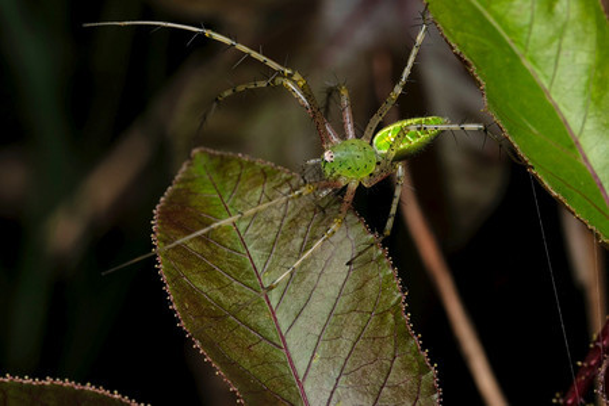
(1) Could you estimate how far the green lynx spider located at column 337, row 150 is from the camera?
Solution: about 12.4 centimetres
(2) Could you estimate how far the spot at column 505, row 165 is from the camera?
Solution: about 13.8 centimetres
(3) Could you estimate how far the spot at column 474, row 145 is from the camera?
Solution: about 13.6 centimetres
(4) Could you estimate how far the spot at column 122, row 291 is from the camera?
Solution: about 15.6 centimetres
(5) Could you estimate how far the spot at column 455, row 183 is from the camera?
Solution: about 13.6 centimetres
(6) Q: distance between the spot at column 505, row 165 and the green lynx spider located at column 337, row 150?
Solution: about 2.6 centimetres
